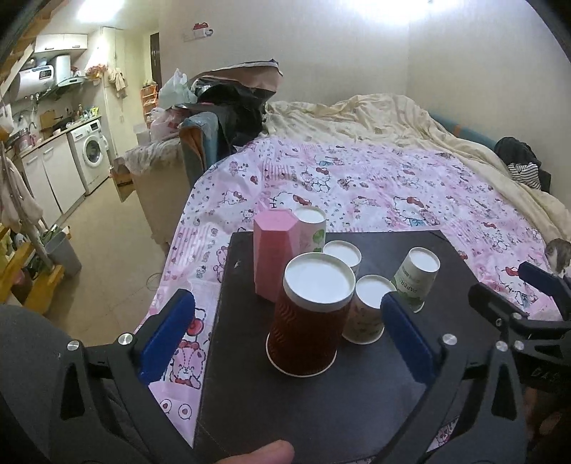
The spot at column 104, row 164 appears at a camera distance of 79 in.
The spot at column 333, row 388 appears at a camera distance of 8 in.
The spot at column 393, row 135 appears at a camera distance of 46 in.
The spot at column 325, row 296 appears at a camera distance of 6 in.
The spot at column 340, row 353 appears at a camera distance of 9 in.
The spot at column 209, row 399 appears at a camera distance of 7 in.
